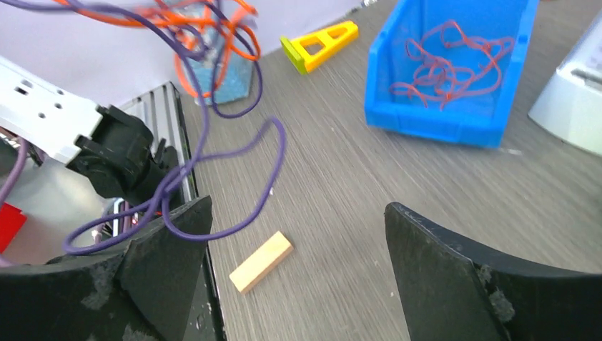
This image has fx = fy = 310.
What's the range from the camera to point (495, 227)?
Answer:
Roughly 307 mm.
How far off is point (33, 26) from whoever took this picture?
Answer:
Roughly 518 mm.
How distant is point (495, 227) from point (33, 26)?
Answer:
Roughly 742 mm.
Could you tell me how far apart point (257, 272) and point (306, 231) really are?
Answer:
Roughly 72 mm.
Of the two, point (102, 199) and point (257, 272), which one is farther back?
Answer:
Point (102, 199).
